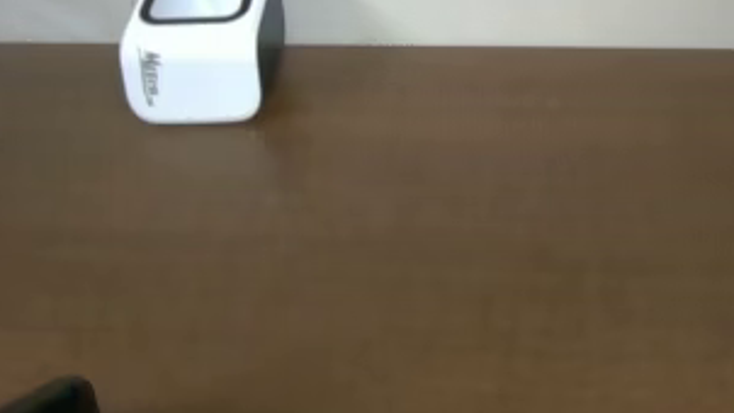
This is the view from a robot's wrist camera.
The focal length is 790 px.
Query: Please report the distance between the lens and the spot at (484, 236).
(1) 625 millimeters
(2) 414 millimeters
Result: (2)
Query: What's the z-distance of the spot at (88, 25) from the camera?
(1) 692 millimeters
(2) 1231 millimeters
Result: (1)
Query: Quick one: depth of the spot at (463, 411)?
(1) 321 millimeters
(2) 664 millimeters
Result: (1)
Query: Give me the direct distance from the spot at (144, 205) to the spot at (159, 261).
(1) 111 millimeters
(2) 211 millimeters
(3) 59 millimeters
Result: (3)
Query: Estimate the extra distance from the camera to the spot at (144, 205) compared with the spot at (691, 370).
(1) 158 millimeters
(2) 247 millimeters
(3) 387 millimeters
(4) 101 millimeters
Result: (1)
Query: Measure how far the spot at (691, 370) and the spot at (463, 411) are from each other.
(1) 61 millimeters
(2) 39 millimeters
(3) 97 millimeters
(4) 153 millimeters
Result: (3)
